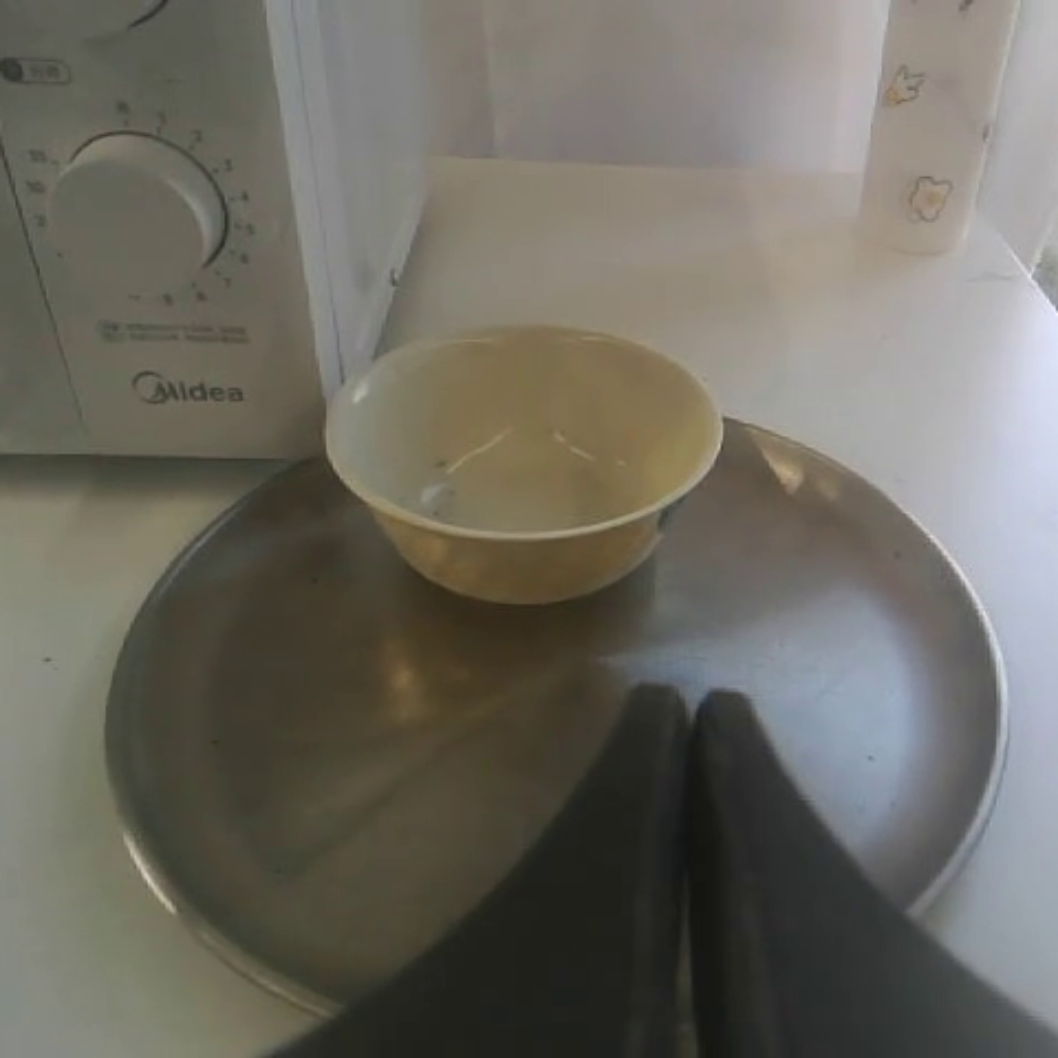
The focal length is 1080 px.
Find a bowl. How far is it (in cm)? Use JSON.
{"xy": [521, 461], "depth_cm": 42.1}
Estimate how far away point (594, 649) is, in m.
0.361
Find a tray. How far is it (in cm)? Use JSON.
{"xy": [320, 752], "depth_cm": 31.7}
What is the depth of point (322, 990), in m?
0.254
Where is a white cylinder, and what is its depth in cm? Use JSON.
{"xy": [940, 122], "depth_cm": 60.8}
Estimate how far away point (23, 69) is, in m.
0.314
